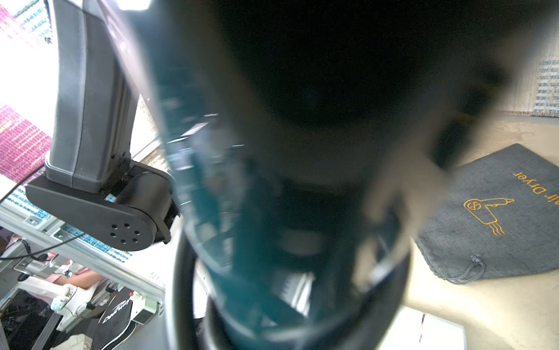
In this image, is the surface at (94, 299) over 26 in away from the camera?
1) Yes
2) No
1)
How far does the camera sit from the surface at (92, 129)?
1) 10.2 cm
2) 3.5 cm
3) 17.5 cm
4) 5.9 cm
3)
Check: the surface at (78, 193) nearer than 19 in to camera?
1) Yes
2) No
1)
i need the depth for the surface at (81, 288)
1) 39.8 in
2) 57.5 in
1)
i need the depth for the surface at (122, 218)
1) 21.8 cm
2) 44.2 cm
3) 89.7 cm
1)
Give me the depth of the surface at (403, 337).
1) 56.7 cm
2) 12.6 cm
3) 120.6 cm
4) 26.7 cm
4)
